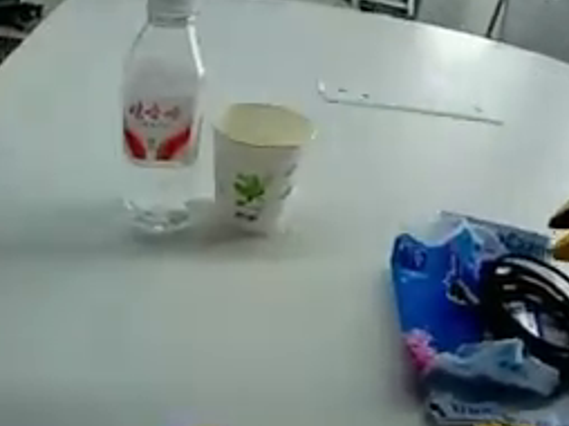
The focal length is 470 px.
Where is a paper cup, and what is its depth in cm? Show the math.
Position in the image: (247, 196)
Edges: (229, 221), (273, 106)
Size in pixels = sqrt((273 - 229)**2 + (221 - 106)**2) = 123 px
Actual size ~ 9.2 cm
Distance from the camera = focal length * actual size / size in pixels = 470 * 9.2 / 123 = 35.2 cm
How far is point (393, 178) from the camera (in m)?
0.47
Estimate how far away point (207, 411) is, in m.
0.23
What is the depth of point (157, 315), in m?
0.27
